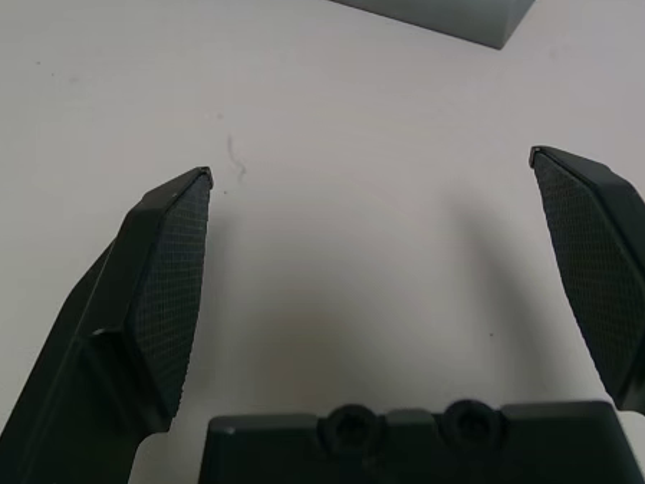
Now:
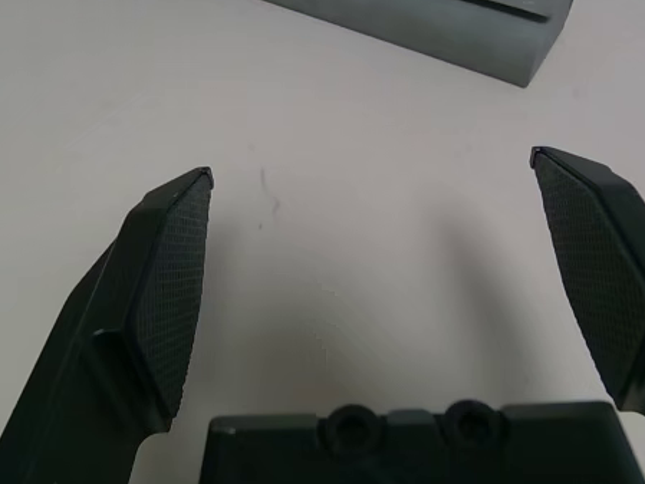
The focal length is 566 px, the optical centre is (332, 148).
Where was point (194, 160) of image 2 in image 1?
[159, 125]
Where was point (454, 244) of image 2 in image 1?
[424, 204]
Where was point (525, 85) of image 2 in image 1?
[500, 47]
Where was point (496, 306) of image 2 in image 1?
[466, 263]
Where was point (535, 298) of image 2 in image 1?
[506, 254]
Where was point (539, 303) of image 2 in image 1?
[510, 260]
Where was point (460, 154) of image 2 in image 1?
[433, 116]
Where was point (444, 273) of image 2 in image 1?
[413, 232]
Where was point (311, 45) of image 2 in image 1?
[283, 13]
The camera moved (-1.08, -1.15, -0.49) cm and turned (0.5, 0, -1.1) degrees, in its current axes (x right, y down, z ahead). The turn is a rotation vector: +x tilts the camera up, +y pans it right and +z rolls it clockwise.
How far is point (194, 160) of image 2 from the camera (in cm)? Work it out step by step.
Same point in image 1: (159, 125)
Lens distortion: small
Without the rotation = (159, 125) rotated by (-0.5, 0, 1.1) degrees = (159, 127)
Parallax in x = 159 - 194 = -35 px
Pixels from centre = 159 - 332 = -173 px
Depth = (focal length × move right - pixels from centre × move ahead) / parallax = (566 × (-1.08) - (-173) × (-0.49)) / (-35) = (-611.28 - 84.77) / (-35) = -696.05 / (-35) = 19.9 cm
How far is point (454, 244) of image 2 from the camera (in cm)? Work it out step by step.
Same point in image 1: (424, 204)
Lens distortion: small
Without the rotation = (424, 204) rotated by (-0.5, 0, 1.1) degrees = (423, 211)
Parallax in y = 211 - 244 = -33 px
Pixels from centre = 211 - 148 = 63 px
Depth = (focal length × move down - pixels from centre × move ahead) / parallax = (566 × (-1.15) - 63 × (-0.49)) / (-33) = (-650.9 - (-30.87)) / (-33) = -620.03 / (-33) = 18.8 cm
